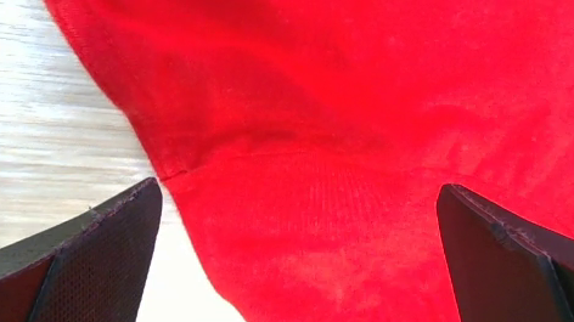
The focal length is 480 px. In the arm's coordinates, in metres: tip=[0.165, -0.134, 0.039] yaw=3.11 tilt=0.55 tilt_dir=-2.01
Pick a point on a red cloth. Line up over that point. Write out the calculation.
Red cloth: pixel (330, 30)
Where the gripper would land: (284, 157)
Gap right in the picture ≈ 0.016 m
Gap up in the picture ≈ 0.046 m
Picture right, in the arm's axes = (cos(yaw), sin(yaw)) = (cos(3.11), sin(3.11)) = (-1.000, 0.032)
Picture up, in the arm's axes = (-sin(yaw), cos(yaw)) = (-0.032, -1.000)
Move = gap right * picture right + gap up * picture up = 0.016 * (-1.000, 0.032) + 0.046 * (-0.032, -1.000) = (-0.017, -0.045) m
Goal = tip + move = (0.165, -0.134) + (-0.017, -0.045) = (0.148, -0.179) m
Length of the move = sqrt((-0.017)^2 + (-0.045)^2) = 0.048 m
Already lined up (within 0.02 m)? 0.048 >= 0.02, so no
